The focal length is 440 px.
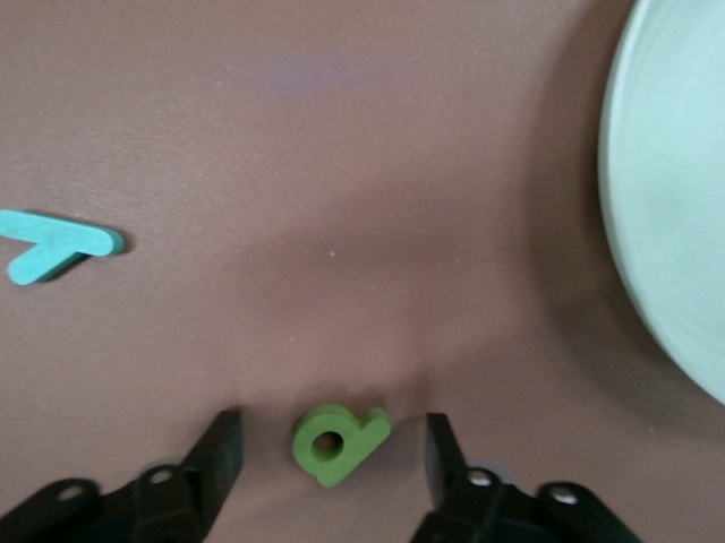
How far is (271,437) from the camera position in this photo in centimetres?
15.7

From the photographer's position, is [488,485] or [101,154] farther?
[101,154]

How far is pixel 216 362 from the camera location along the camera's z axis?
0.498 feet

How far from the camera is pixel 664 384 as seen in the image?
0.17 metres

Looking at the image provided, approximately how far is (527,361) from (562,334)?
16mm

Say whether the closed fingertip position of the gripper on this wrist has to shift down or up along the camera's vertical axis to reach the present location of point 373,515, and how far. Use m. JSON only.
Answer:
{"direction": "down", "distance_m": 0.031}

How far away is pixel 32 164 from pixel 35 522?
10.6cm

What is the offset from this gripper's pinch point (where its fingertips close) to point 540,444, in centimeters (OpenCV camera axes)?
(7.8, 0.5, 0.2)

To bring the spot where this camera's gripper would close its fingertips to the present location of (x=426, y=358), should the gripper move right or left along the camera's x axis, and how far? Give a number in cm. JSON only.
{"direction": "right", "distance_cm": 3.3}

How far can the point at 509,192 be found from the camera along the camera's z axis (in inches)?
6.04

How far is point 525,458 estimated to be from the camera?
0.17m

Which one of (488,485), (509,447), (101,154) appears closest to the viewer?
(488,485)

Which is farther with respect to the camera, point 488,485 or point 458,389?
point 458,389

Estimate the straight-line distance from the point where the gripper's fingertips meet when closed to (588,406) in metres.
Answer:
0.10

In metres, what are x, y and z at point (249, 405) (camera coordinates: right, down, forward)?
(-0.041, 0.047, 0.155)

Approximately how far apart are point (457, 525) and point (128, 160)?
0.463 feet

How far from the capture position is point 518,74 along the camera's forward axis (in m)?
0.15

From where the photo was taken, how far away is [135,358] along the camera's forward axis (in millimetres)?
149

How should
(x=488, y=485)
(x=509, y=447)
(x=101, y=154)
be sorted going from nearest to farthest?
(x=488, y=485) < (x=101, y=154) < (x=509, y=447)

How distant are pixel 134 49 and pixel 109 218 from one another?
0.180 ft

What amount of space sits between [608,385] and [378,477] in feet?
0.31

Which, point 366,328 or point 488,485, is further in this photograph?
point 366,328

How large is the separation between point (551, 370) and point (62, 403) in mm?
173

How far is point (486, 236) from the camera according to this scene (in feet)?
0.51

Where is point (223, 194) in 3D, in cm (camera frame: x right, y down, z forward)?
(-4.7, -2.6, 14.6)

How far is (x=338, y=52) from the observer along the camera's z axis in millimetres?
144

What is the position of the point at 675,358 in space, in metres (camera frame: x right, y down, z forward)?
(0.097, 0.027, 0.136)
